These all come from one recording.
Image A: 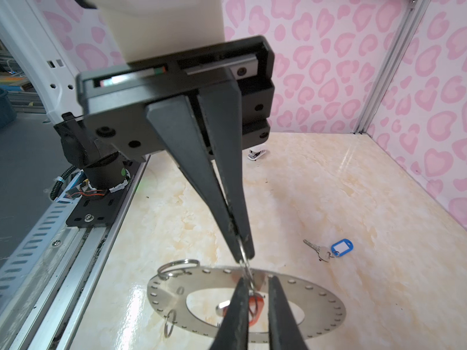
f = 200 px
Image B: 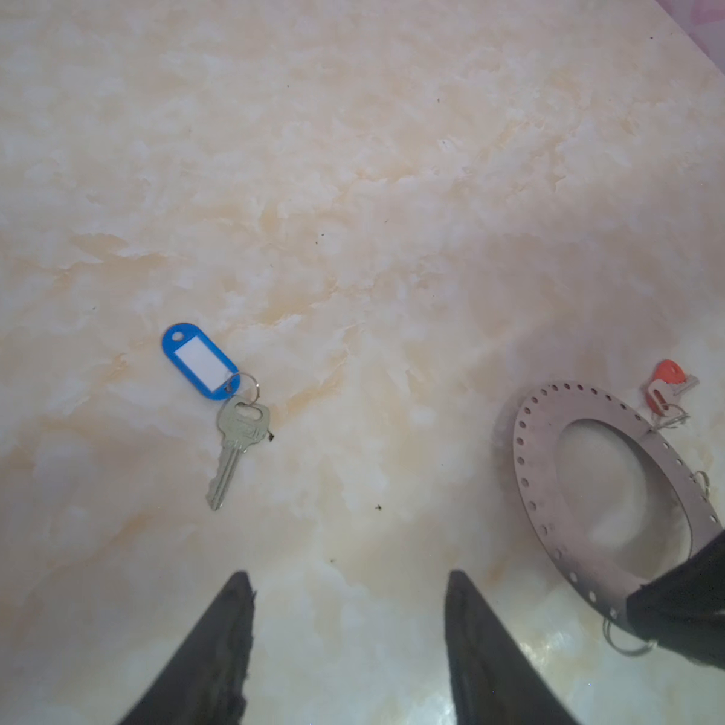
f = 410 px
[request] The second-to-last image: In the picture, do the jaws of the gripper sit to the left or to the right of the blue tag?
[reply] left
